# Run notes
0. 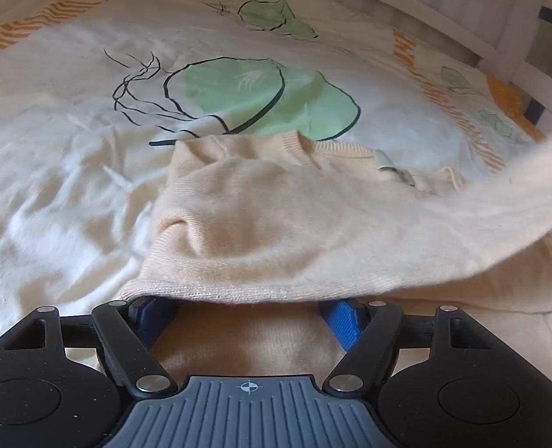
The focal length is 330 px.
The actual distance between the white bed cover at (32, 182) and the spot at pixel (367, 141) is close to 11.7 inches.
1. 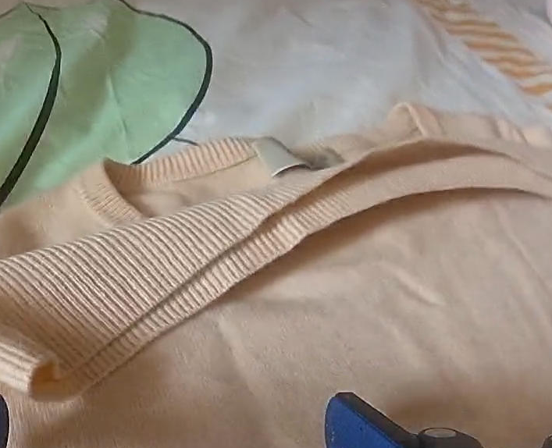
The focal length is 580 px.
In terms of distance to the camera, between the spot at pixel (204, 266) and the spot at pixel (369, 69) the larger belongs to the spot at pixel (369, 69).
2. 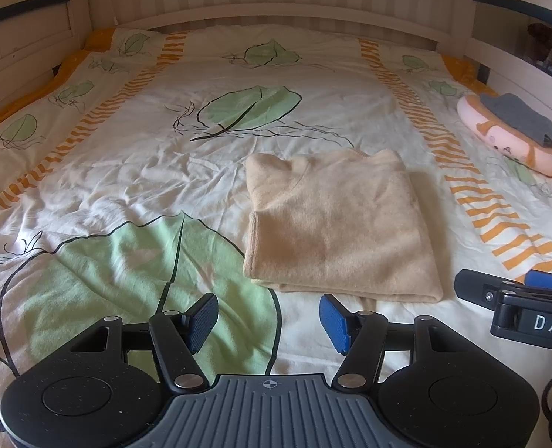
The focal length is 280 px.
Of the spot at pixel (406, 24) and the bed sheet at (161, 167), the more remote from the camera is the spot at pixel (406, 24).
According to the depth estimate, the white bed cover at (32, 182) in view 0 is 6.0 inches from the camera.
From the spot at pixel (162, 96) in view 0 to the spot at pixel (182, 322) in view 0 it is 9.6 inches.
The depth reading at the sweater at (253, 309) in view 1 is 7.8 inches.
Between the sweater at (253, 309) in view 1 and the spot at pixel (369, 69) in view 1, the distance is 9.6 inches.
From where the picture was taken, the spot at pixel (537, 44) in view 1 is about 22.0 inches away.
